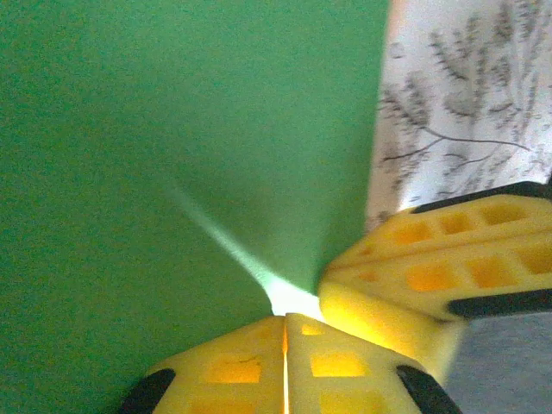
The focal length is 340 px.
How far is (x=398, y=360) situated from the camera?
0.213 ft

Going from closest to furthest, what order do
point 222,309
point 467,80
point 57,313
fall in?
point 57,313 < point 222,309 < point 467,80

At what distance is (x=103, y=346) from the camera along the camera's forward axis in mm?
63

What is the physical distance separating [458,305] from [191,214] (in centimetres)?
5.5

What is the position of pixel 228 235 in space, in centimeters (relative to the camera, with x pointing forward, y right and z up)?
(7.1, -1.0, -0.6)

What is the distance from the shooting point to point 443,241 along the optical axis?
0.087 metres

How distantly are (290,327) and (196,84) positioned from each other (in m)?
0.058

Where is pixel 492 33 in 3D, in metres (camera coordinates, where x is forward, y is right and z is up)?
(0.098, 0.063, 0.051)

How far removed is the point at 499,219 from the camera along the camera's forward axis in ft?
0.299

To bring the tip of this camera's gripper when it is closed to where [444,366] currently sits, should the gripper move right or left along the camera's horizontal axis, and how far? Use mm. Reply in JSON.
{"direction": "right", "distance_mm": 32}

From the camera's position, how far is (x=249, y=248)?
7.6 centimetres

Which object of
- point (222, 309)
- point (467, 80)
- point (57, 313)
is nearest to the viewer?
point (57, 313)

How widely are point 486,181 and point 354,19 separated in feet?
0.356

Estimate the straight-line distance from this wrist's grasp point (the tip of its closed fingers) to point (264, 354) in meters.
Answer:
0.025

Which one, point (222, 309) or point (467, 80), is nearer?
point (222, 309)

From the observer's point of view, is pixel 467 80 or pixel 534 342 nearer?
pixel 534 342

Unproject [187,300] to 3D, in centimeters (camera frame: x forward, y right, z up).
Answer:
(7.1, -1.9, -2.0)

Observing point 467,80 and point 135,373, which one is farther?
point 467,80

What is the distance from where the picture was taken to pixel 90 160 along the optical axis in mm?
49

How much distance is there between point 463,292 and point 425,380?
21 mm

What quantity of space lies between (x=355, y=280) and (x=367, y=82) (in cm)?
4.8

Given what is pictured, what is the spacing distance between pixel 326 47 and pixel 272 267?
5.1 centimetres

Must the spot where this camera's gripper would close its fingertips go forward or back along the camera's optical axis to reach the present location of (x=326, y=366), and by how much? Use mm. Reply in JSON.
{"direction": "back", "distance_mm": 22}

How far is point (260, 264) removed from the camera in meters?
0.080

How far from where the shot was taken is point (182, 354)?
0.070 metres

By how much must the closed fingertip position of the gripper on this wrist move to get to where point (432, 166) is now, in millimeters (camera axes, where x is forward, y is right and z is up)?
(16, 48, 48)

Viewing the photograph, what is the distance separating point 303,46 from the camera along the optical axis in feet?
0.204
